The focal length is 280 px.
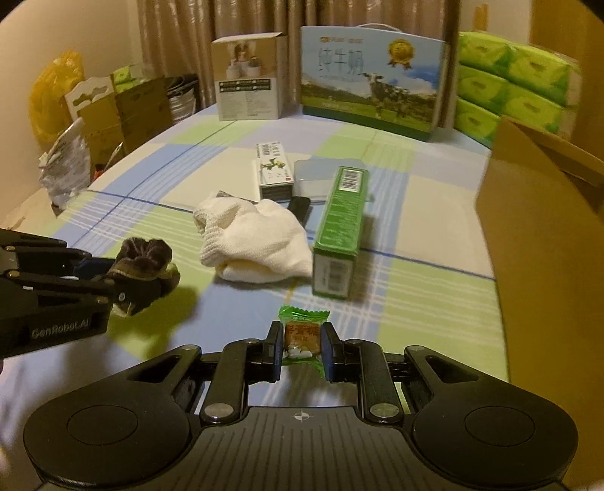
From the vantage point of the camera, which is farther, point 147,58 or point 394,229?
point 147,58

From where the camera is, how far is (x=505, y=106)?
1.237 ft

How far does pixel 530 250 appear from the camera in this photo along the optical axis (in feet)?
0.539

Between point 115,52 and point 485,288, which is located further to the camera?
point 115,52

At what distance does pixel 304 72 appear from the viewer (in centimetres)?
47.9

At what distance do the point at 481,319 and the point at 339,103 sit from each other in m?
0.470

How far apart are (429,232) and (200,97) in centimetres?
158.7

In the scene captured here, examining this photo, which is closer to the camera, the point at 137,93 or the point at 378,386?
the point at 378,386

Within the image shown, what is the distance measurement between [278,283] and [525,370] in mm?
208

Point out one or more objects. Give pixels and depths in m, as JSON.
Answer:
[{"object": "green wrapper", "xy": [302, 334], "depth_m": 0.128}]

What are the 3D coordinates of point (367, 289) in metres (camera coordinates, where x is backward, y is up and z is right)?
(-0.229, -0.023, 0.054)

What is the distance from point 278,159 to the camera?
0.338 metres

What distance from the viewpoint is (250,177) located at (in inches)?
14.18

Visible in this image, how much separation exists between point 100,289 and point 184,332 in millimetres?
85

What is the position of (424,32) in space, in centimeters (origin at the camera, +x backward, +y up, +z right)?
(-89.1, 105.9, 56.9)

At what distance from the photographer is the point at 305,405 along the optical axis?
0.533 ft

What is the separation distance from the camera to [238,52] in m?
0.425

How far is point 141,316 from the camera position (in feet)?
0.685
